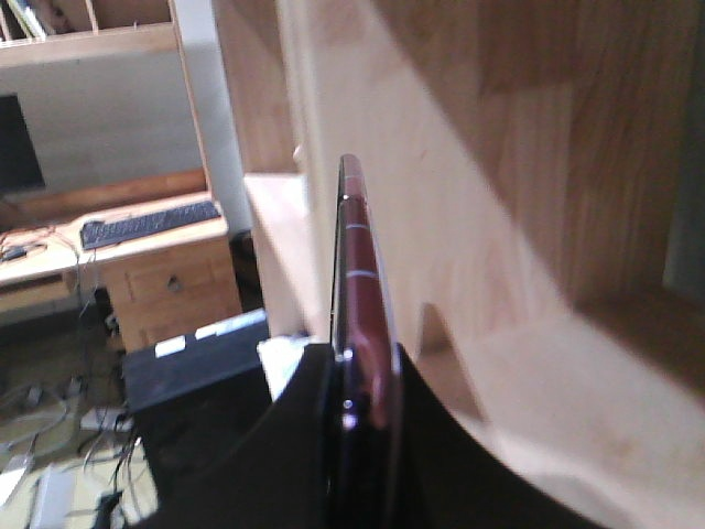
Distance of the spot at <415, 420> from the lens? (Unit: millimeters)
84
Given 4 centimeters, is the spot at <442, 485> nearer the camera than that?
no
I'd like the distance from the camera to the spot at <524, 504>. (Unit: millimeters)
63
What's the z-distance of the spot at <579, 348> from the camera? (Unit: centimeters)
42.0
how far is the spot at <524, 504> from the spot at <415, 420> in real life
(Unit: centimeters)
2.4
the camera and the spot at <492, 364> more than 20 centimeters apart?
yes
